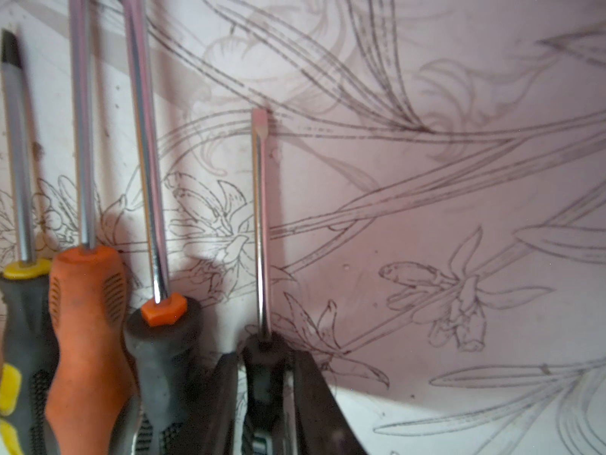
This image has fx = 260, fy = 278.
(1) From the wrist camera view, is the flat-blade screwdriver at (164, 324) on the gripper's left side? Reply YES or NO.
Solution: YES
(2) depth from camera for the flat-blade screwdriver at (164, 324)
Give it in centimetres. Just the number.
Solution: 8.1
